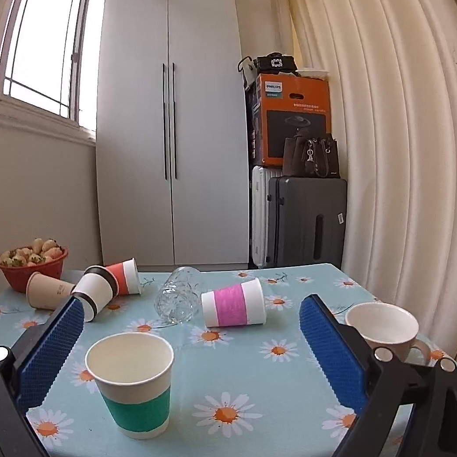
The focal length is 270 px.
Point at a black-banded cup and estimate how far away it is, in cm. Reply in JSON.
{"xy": [91, 291], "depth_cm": 42.3}
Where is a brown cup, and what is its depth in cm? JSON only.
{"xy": [47, 291], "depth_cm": 42.5}
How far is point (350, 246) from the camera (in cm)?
117.6
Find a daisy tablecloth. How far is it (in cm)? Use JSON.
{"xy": [237, 451], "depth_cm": 17.5}
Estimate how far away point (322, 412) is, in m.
0.203
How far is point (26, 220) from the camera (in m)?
0.991
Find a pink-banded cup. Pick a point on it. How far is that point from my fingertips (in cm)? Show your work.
Where the fingertips would meet: at (191, 299), depth ≈ 12.9 cm
Pink-banded cup: at (233, 303), depth ≈ 37.9 cm
Forward = object depth - fingertip depth = 37.9 - 12.9 = 25.0 cm
Right of the fingertips ≈ 6.3 cm
Down from the fingertips ≈ 7.8 cm
Total distance = sqrt(forward^2 + right^2 + down^2) = sqrt(25.0^2 + 6.3^2 + 7.8^2) = 26.9 cm
